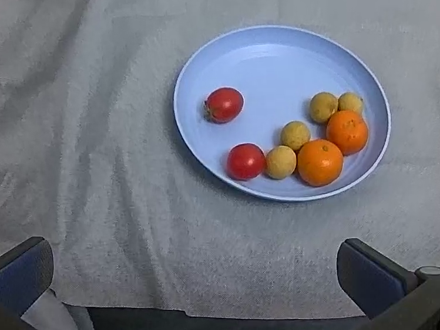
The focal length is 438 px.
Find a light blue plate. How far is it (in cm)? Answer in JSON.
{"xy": [269, 55], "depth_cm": 43.5}
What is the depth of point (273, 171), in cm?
35.4
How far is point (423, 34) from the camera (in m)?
0.466
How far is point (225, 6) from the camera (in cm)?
49.4
